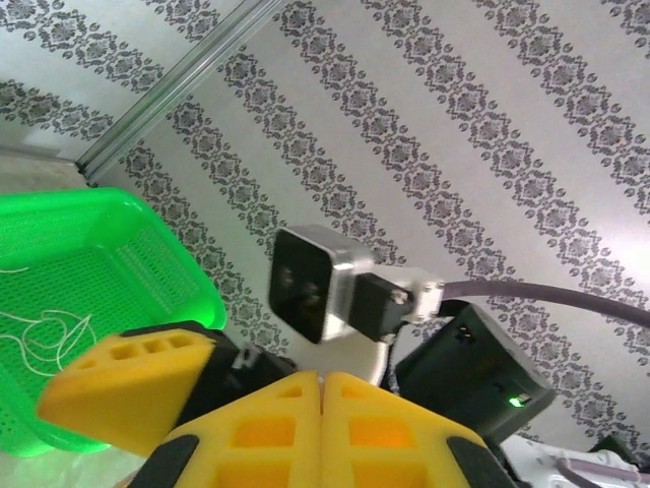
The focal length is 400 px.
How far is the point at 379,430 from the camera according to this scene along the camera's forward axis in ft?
0.236

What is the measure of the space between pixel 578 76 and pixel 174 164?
0.707 metres

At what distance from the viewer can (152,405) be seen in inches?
6.34

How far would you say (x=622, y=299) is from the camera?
633 mm

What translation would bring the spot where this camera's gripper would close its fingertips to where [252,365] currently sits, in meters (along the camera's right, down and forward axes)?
(-0.031, 0.020, 0.089)

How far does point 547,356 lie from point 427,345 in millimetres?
566

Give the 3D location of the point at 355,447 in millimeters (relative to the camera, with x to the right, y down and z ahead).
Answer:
(6, 31, 61)

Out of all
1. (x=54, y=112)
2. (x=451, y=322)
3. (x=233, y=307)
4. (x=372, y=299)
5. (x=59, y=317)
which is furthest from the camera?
(x=233, y=307)

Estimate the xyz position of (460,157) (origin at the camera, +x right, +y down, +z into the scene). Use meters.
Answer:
(0.237, -0.150, 0.662)

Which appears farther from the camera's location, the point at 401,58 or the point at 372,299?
the point at 401,58

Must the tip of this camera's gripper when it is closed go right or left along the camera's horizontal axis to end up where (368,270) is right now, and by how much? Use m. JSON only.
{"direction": "right", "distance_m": 0.019}

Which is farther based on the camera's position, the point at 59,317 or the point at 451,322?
the point at 59,317

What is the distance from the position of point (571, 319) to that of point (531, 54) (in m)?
0.432

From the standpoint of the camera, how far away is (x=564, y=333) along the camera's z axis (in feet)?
2.147

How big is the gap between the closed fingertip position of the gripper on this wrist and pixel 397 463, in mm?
37

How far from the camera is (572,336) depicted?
65.2 centimetres

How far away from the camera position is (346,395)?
8.0 centimetres

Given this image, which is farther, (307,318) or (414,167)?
(414,167)

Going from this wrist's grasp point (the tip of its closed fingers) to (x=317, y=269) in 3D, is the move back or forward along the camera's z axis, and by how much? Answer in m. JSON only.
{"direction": "forward", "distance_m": 0.065}

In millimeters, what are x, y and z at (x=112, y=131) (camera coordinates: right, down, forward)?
(-390, -219, 751)

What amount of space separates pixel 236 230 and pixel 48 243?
309 millimetres

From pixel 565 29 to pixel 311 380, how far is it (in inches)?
29.46

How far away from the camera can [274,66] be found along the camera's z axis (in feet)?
2.332

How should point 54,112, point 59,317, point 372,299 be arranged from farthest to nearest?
1. point 54,112
2. point 59,317
3. point 372,299

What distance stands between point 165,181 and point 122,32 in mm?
269

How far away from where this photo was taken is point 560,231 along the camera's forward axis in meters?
0.642

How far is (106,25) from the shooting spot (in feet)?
1.830
